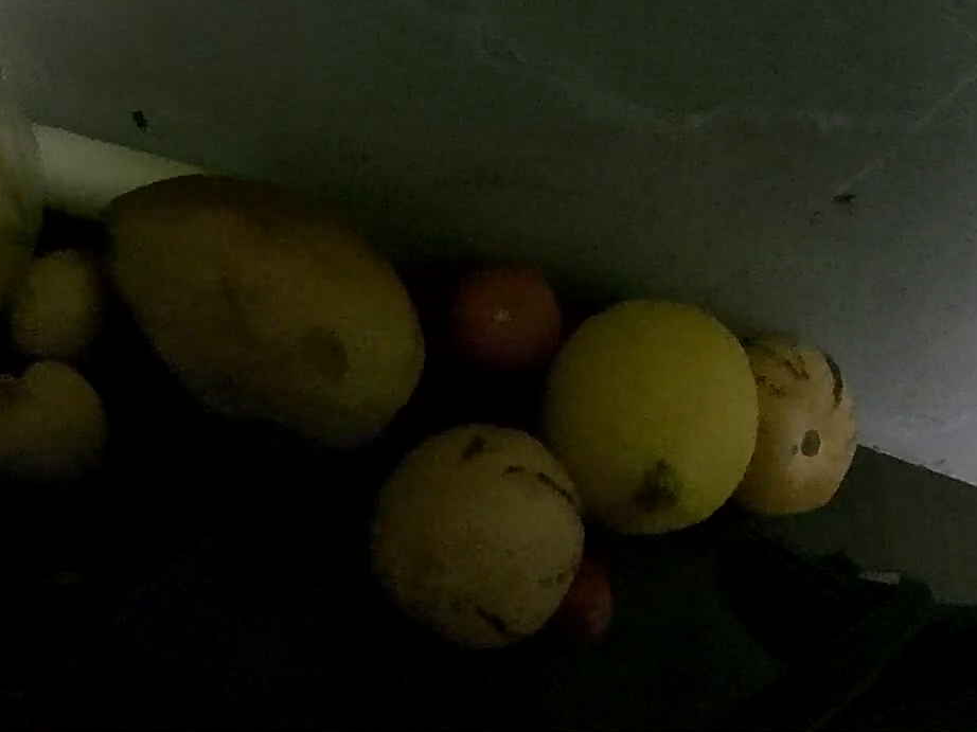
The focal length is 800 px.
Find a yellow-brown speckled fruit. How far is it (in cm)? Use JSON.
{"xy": [271, 308], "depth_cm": 15.3}
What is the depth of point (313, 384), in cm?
15.7
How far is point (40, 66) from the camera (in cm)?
14.5
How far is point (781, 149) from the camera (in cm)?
15.8
